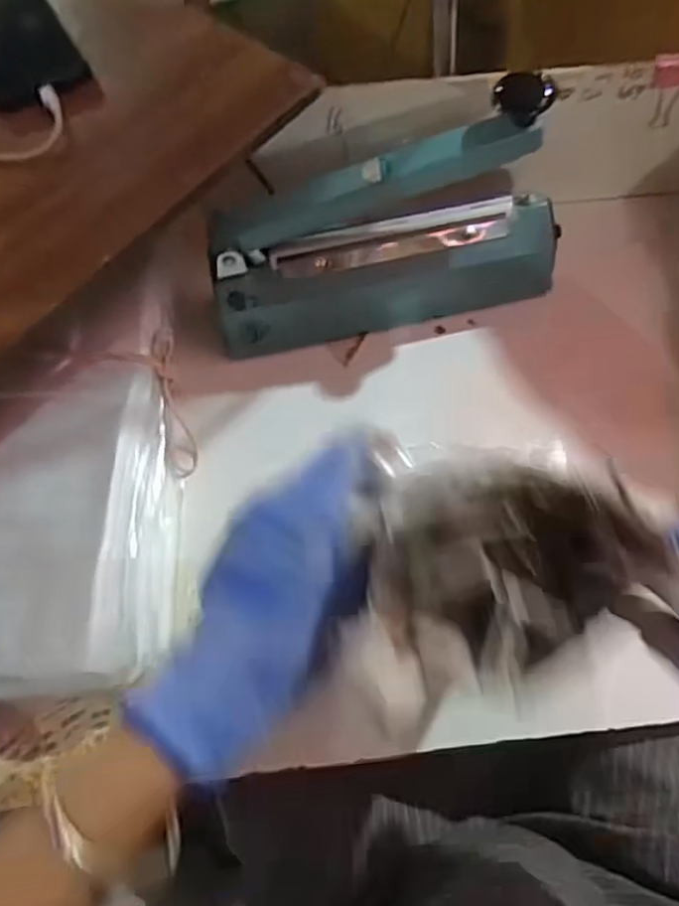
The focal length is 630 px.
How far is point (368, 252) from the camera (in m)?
0.48
